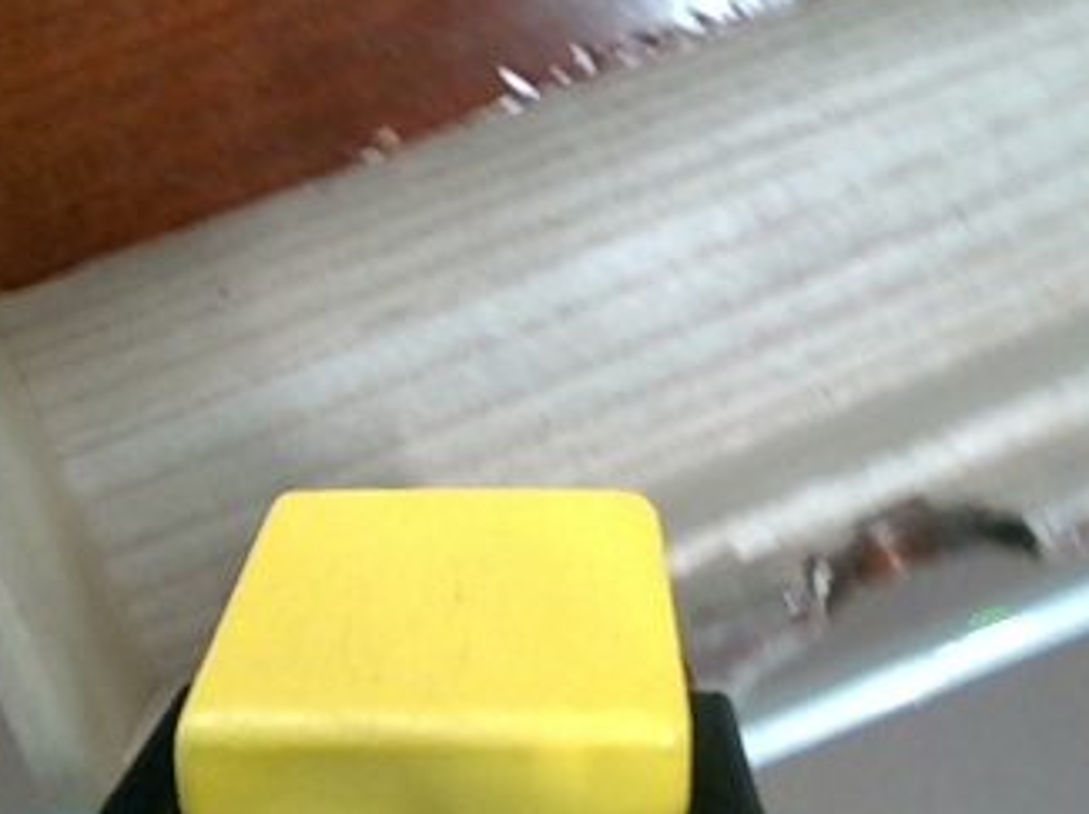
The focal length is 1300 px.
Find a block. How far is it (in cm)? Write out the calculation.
Position in the image: (433, 768)
Edges: (179, 788), (691, 788)
Size in the image = 691 - 179 = 512 px
Actual size ≈ 4.8 cm
Depth = focal length * actual size / size in the image = 1300 * 4.8 / 512 = 12.2 cm
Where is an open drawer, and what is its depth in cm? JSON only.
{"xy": [742, 269], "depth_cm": 28.2}
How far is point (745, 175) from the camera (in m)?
0.28
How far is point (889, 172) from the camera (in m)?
0.28
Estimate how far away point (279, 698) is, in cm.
12.3
